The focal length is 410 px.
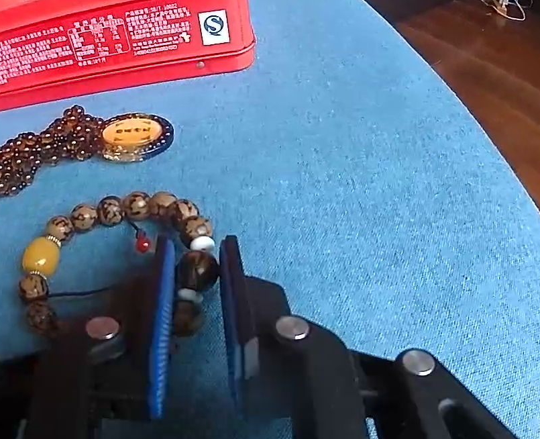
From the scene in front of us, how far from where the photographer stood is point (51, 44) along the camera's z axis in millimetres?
197

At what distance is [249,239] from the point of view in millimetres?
150

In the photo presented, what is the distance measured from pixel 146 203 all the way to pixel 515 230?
14.8 centimetres

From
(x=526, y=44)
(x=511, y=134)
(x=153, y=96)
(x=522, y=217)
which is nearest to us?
(x=522, y=217)

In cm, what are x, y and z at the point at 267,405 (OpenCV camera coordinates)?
(0.1, 3.5, 7.1)

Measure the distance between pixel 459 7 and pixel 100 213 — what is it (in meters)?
1.974

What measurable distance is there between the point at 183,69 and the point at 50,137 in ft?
0.294

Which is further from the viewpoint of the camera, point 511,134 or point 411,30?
point 411,30

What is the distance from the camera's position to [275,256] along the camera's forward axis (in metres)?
0.145

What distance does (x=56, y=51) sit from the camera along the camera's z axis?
0.659ft

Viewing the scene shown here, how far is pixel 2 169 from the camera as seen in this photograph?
168 millimetres

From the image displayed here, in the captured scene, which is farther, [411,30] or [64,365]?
[411,30]

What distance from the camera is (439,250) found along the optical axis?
14.3 cm

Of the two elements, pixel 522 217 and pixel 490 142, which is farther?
pixel 490 142

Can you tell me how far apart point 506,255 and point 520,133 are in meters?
1.089

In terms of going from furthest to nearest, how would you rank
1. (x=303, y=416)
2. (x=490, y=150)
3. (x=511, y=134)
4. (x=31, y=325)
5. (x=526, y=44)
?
(x=526, y=44) > (x=511, y=134) > (x=490, y=150) > (x=31, y=325) > (x=303, y=416)

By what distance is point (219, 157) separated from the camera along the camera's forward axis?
0.182 meters

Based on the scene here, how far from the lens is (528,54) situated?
129.0 centimetres

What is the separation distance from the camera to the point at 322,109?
0.665 feet

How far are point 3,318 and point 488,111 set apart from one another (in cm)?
125.1

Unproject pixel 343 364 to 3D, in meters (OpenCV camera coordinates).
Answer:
(0.014, 0.027, 0.072)

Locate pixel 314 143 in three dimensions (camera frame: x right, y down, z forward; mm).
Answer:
(21, -34, 185)

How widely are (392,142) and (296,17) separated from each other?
0.161 m
